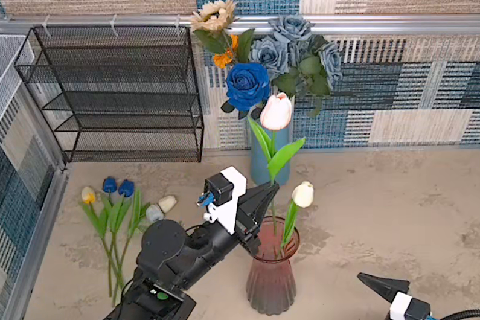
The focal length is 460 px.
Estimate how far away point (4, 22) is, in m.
0.94
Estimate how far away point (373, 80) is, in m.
1.13
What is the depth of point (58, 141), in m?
1.22
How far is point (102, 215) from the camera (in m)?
1.10
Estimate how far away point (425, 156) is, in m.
1.23
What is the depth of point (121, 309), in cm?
57.9
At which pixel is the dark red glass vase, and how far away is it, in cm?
(270, 288), 99.9 cm
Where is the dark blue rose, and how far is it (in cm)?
(249, 84), 71.7 cm
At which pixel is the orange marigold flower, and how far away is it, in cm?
(224, 60), 96.0 cm
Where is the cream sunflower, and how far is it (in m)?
(210, 22), 0.868 m
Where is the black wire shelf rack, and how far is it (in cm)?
(107, 93), 112.8 cm
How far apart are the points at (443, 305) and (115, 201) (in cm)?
79.1
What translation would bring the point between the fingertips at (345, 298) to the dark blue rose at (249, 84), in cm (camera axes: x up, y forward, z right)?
33.8, -1.0, -15.3
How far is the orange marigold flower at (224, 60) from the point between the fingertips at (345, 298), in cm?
54.6
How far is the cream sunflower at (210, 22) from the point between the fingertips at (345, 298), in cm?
56.1
